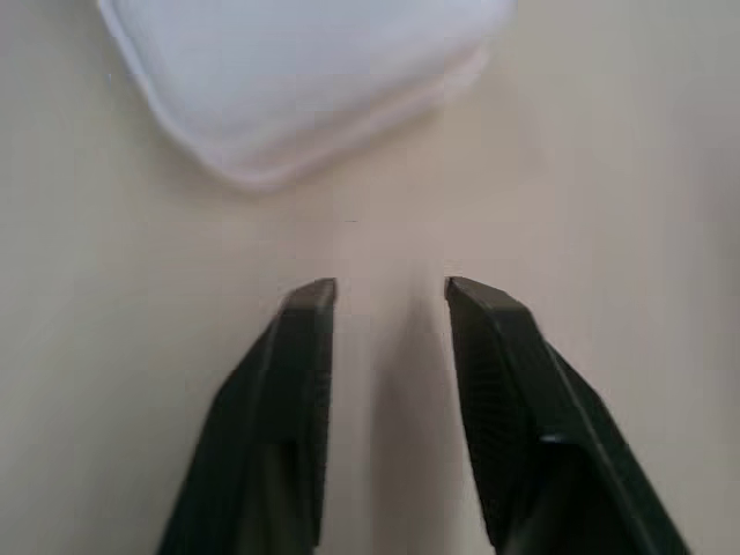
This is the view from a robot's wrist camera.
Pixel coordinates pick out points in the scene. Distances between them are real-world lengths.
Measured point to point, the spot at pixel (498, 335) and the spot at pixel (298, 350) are 3 cm apart.
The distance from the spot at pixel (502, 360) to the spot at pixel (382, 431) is 4 cm.
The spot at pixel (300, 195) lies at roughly 12 cm from the camera.
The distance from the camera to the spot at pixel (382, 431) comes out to 9 cm.
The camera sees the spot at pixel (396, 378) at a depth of 10 cm.
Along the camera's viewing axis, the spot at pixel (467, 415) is 8 cm out.
